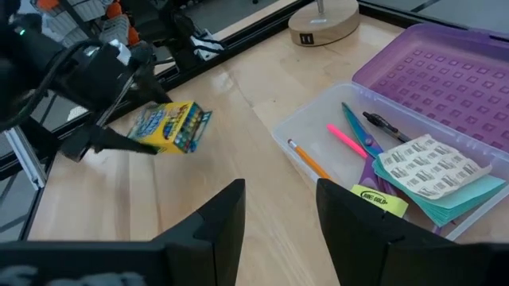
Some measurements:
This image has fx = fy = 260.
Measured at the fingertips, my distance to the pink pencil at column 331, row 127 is twenty-five centimetres.
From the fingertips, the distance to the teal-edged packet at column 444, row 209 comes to seventeen centimetres.
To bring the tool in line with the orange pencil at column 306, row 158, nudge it right.
